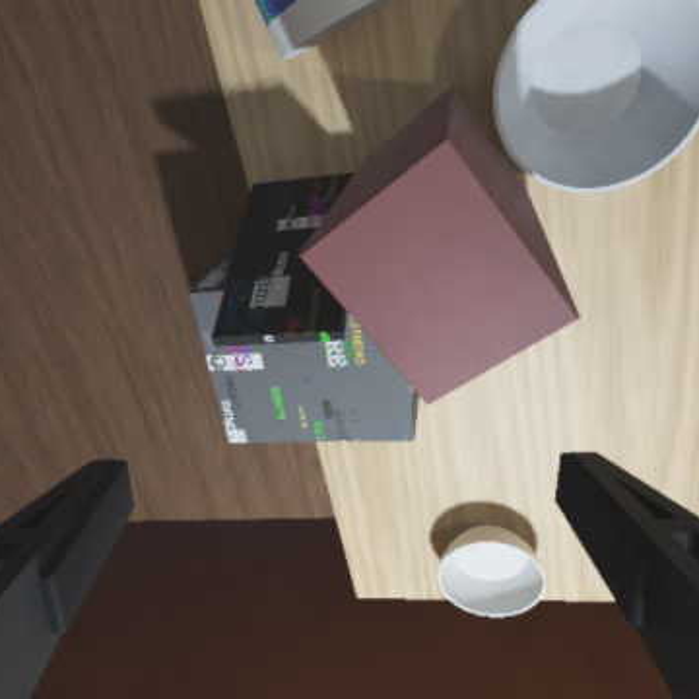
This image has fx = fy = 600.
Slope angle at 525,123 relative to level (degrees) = 65
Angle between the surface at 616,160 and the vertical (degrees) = 24
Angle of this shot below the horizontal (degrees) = 60
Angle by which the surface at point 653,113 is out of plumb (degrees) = 25
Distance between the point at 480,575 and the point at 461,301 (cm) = 34.8
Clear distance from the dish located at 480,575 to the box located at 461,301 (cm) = 20.7
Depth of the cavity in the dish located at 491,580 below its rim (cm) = 2.5
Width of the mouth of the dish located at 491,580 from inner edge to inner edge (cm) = 7.4
